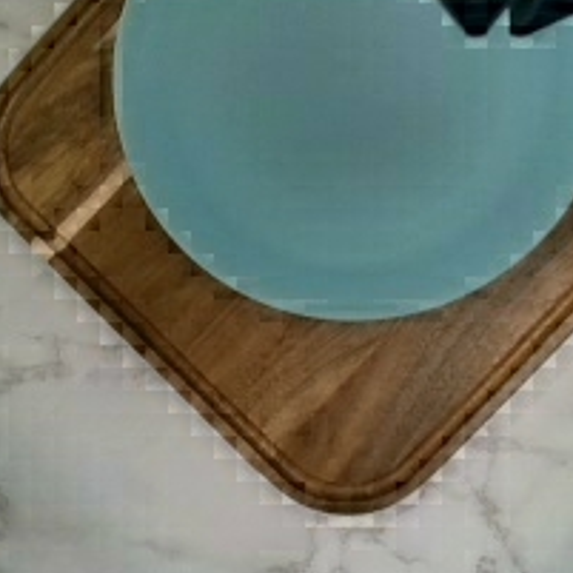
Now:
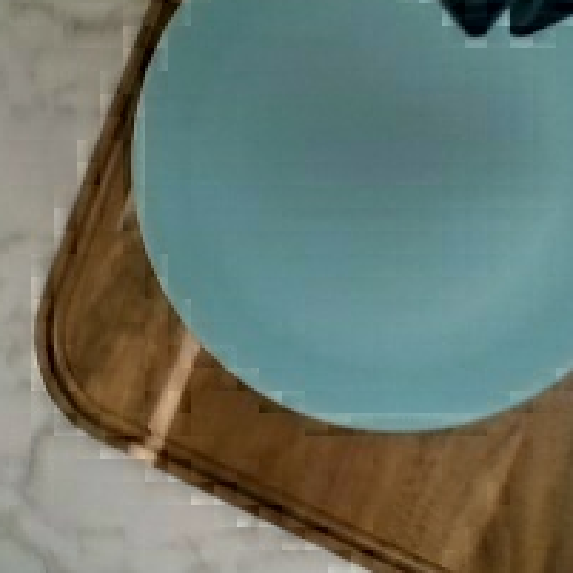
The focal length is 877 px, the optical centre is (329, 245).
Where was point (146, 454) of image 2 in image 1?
[46, 250]
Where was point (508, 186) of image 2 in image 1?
[445, 137]
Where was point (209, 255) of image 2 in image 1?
[167, 97]
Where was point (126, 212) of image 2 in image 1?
[107, 37]
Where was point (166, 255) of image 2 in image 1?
[130, 81]
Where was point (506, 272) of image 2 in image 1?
[414, 208]
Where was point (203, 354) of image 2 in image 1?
[130, 186]
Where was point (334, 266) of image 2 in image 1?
[272, 149]
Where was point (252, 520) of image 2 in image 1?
[118, 341]
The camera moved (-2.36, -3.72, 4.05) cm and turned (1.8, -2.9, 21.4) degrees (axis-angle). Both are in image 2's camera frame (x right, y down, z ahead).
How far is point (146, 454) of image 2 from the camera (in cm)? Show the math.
In image 1: (46, 250)
Lens distortion: small
With the camera's turn undone = (46, 250) rotated by (-1.8, 2.9, -21.4) degrees = (119, 370)
Parallax in y = 370 - 454 = -84 px
Pixels from centre = 370 - 245 = 125 px
Depth = (focal length * move down - pixels from centre * move ahead) / parallax = (877 * (-3.72) - 125 * 4.05) / (-84) = (-3262.44 - 506.25) / (-84) = -3768.69 / (-84) = 44.9 cm
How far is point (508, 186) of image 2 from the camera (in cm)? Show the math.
In image 1: (445, 137)
Lens distortion: small
With the camera's turn undone = (445, 137) rotated by (-1.8, 2.9, -21.4) degrees = (446, 120)
Parallax in y = 120 - 186 = -66 px
Pixels from centre = 120 - 245 = -125 px
Depth = (focal length * move down - pixels from centre * move ahead) / parallax = (877 * (-3.72) - (-125) * 4.05) / (-66) = (-3262.44 - (-506.25)) / (-66) = -2756.19 / (-66) = 41.8 cm
